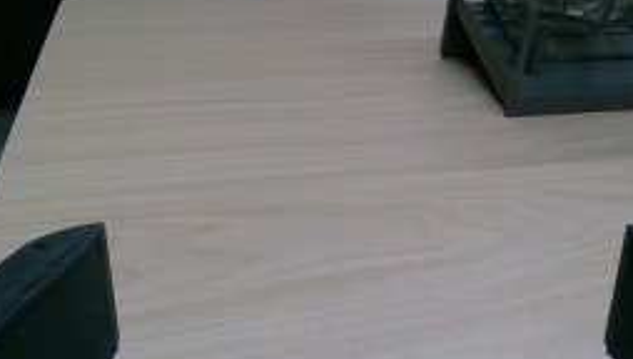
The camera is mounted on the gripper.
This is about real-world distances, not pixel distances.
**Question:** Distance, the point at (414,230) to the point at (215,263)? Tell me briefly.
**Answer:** Around 79 mm, point to point.

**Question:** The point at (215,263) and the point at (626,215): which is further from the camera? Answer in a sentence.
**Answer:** The point at (626,215) is the more distant one.

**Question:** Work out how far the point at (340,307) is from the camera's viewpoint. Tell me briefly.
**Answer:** Estimated at 178 mm.

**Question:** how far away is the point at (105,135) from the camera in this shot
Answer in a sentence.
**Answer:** It's about 265 mm away.

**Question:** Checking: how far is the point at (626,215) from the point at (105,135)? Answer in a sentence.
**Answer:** It's about 242 mm.

